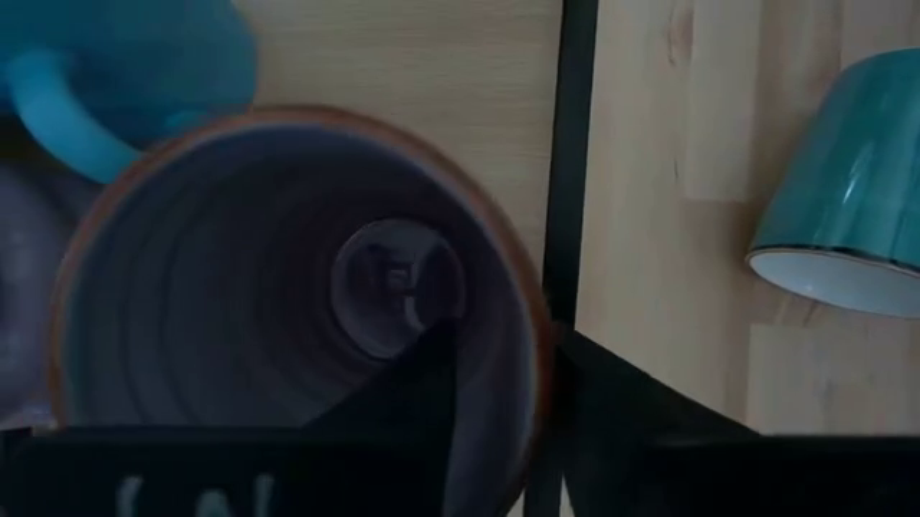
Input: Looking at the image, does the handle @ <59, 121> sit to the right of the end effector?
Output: No
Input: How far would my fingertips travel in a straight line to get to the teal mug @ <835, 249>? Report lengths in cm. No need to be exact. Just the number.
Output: 20
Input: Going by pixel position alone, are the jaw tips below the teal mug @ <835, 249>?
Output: Yes
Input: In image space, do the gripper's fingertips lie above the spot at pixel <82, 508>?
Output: Yes
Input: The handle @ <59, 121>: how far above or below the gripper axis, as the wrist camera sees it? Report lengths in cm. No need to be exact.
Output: up by 5
